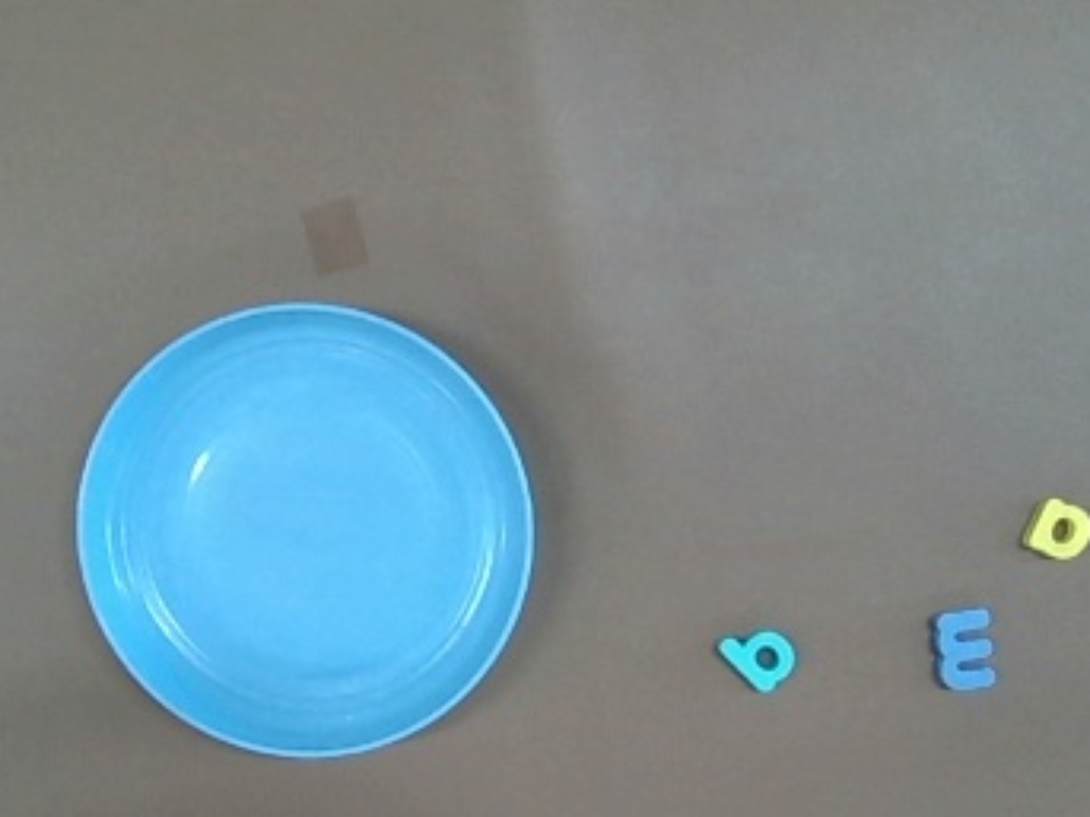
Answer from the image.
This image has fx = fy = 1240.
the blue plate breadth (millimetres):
198
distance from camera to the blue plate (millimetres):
553
